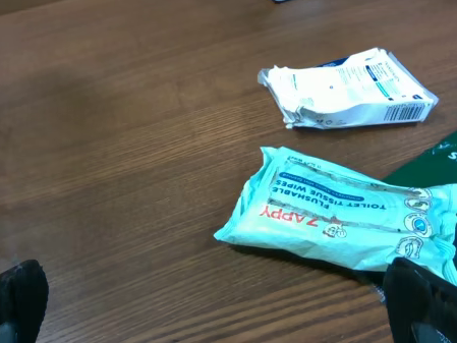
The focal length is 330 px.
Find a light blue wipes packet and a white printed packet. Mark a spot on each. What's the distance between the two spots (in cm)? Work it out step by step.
Light blue wipes packet: at (317, 211), depth ≈ 18.3 cm
White printed packet: at (357, 92), depth ≈ 26.0 cm
Difference in the image plane ≈ 9.9 cm
Depth difference = 26.0 − 18.3 = 7.7 cm
Straight-line distance = √(difference in the image plane² + depth difference²) = √(9.9² + 7.7²) = 12.5 cm
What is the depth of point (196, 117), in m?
0.294
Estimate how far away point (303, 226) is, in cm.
18.0
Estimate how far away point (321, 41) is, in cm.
35.1
